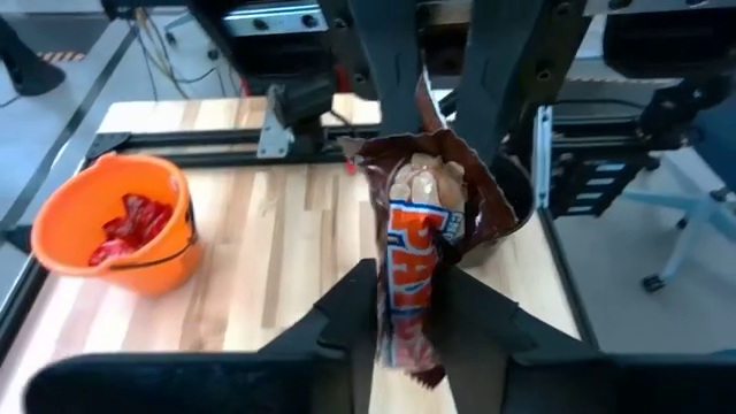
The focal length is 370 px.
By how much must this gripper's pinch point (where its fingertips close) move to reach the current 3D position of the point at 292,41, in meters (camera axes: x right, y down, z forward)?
(-0.044, -0.091, 0.049)

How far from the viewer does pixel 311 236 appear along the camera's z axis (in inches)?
21.94

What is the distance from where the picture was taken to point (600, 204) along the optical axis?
0.746m

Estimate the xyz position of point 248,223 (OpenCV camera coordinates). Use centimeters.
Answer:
(-18.8, 2.0, 57.3)

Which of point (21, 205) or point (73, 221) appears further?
point (21, 205)

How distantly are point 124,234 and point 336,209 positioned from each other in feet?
0.967

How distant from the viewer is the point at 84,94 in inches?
86.33

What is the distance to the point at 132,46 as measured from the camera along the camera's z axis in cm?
247.5

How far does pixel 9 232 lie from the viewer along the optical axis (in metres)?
0.532

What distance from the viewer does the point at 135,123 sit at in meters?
0.705

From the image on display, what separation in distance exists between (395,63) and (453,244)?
0.177ft

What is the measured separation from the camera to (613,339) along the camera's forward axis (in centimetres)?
127.1

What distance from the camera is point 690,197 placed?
1.411 meters

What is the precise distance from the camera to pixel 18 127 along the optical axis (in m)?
2.041

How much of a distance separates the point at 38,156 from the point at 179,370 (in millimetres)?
2541

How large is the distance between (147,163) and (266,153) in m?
0.190

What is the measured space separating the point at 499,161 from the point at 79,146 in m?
2.255

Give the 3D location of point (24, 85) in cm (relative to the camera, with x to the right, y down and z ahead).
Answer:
(-203.8, -73.4, 217.1)

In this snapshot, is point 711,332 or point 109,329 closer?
point 109,329

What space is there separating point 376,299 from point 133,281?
18.19 inches

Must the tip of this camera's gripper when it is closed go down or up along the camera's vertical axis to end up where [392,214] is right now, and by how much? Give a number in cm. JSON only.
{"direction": "up", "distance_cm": 1.8}

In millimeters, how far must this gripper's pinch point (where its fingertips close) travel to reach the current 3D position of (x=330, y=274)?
424

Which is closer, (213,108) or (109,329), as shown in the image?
(109,329)

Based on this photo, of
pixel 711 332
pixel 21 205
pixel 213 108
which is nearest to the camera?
pixel 213 108

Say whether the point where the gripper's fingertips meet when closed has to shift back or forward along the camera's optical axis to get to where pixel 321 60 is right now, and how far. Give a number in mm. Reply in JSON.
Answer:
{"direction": "forward", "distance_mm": 53}

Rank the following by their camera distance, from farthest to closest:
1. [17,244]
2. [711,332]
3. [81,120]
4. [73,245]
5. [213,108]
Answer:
[81,120], [711,332], [213,108], [17,244], [73,245]

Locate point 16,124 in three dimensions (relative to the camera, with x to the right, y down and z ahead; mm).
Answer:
(-1968, -476, 2048)
